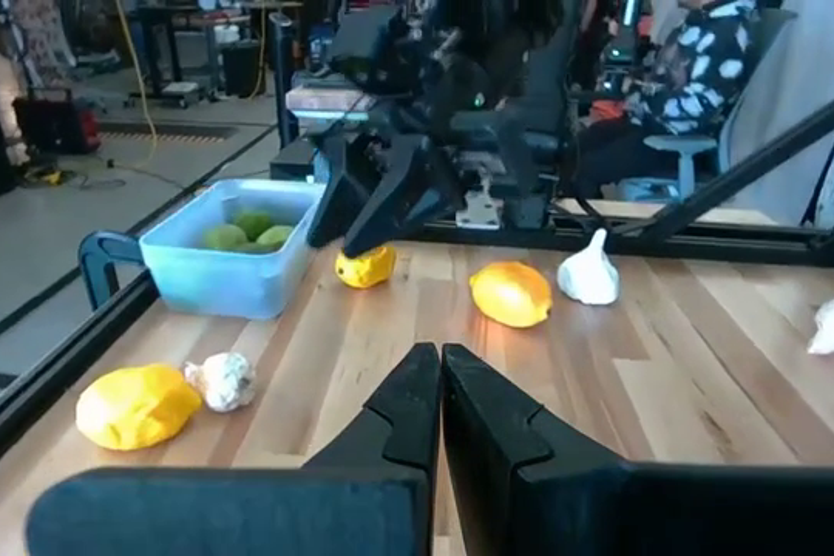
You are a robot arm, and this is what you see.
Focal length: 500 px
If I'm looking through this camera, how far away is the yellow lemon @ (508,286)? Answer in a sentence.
As far as I can tell, the yellow lemon @ (508,286) is 430 millimetres from the camera.
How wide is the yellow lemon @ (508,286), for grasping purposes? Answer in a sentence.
The span of the yellow lemon @ (508,286) from edge to edge is 69 millimetres.
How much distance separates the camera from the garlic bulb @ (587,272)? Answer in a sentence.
The depth at the garlic bulb @ (587,272) is 473 millimetres.
